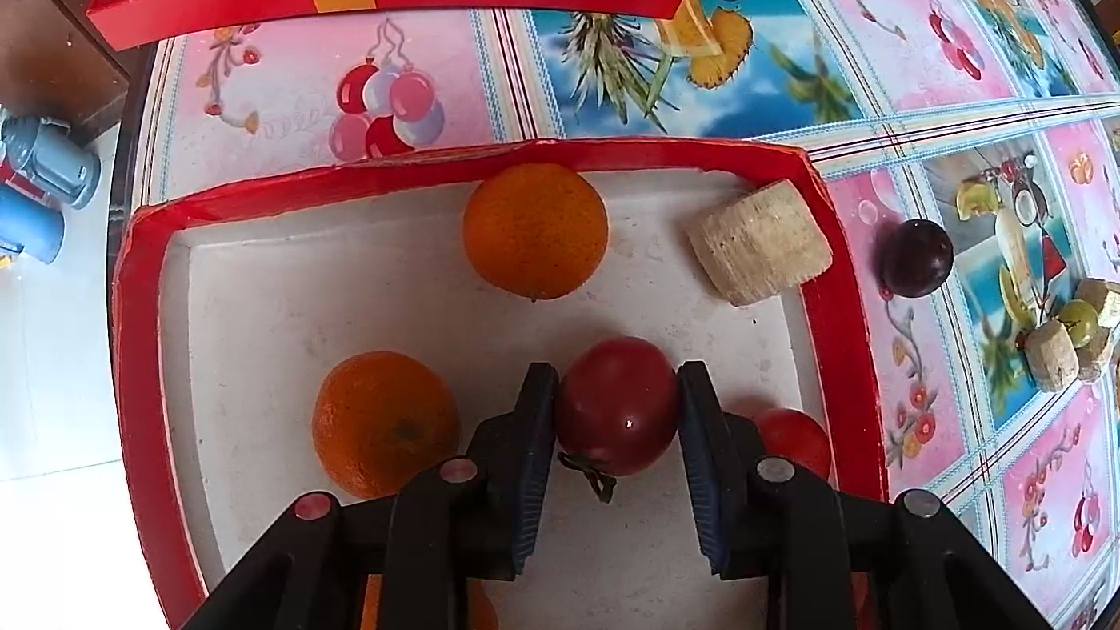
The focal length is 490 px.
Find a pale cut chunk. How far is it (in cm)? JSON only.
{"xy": [761, 245], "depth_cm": 12.0}
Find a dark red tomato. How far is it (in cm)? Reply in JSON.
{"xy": [618, 405], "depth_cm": 10.3}
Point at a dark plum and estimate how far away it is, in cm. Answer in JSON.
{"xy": [917, 257], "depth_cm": 14.8}
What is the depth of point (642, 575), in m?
0.12
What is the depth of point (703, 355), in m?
0.14
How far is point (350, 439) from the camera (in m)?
0.09
